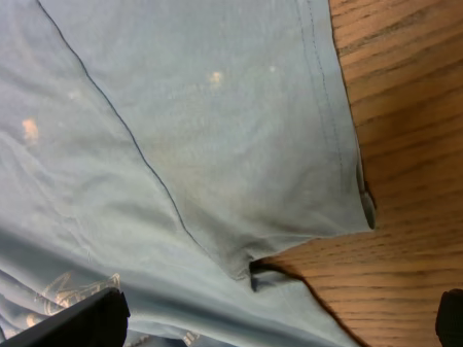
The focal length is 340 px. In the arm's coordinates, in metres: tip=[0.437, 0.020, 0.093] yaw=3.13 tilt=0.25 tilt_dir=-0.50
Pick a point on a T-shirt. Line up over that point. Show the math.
T-shirt: at (157, 161)
Where the gripper would land: (322, 194)
Error right in the image ≈ -0.103 m
Error up in the image ≈ 0.012 m
Image right, in the arm's axes = (cos(yaw), sin(yaw)) = (cos(3.13), sin(3.13)) = (-1.000, 0.012)
Image up, in the arm's axes = (-sin(yaw), cos(yaw)) = (-0.012, -1.000)
Move = error right * image right + error up * image up = -0.103 * (-1.000, 0.012) + 0.012 * (-0.012, -1.000) = (0.103, -0.013) m
Target = tip + move = (0.437, 0.020) + (0.103, -0.013) = (0.540, 0.007) m
Distance to move = sqrt(0.103^2 + (-0.013)^2) = 0.104 m
Lined up before the move (within 0.02 m)? 0.104 >= 0.02, so no
